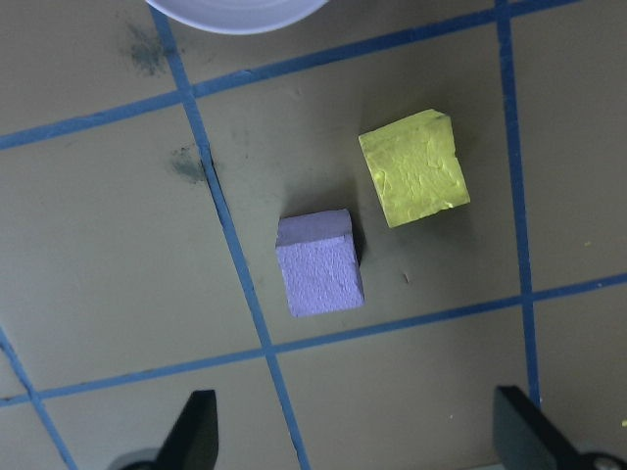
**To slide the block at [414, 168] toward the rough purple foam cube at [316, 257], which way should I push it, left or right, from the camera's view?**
left

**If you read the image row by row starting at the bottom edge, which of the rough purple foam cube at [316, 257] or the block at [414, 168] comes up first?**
the rough purple foam cube

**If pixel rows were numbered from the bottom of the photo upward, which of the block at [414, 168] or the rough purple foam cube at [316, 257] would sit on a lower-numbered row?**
the rough purple foam cube

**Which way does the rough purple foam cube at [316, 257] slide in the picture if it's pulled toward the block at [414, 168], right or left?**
right

